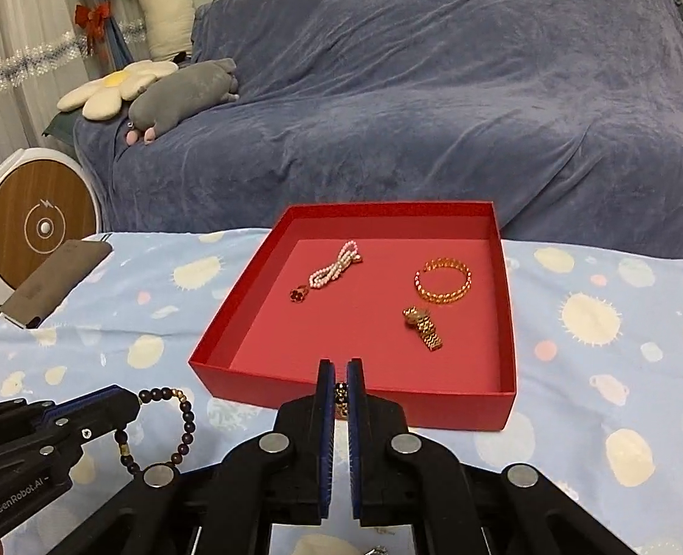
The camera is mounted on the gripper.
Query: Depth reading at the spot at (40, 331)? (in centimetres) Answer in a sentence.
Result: The depth of the spot at (40, 331) is 39.0cm.
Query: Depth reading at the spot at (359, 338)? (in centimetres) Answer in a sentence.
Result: The depth of the spot at (359, 338) is 33.3cm.
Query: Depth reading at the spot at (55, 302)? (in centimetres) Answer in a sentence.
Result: The depth of the spot at (55, 302) is 45.3cm.
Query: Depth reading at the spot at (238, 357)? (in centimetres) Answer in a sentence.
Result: The depth of the spot at (238, 357) is 33.5cm.
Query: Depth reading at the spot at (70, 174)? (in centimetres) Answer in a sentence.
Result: The depth of the spot at (70, 174) is 99.7cm.
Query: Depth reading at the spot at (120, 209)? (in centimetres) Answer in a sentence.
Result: The depth of the spot at (120, 209) is 113.6cm.
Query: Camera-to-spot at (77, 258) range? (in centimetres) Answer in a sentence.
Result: Looking through the camera, the spot at (77, 258) is about 52.4cm away.
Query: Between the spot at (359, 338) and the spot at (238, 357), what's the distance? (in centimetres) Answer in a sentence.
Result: Taking depth into account, the spot at (359, 338) and the spot at (238, 357) are 11.3cm apart.
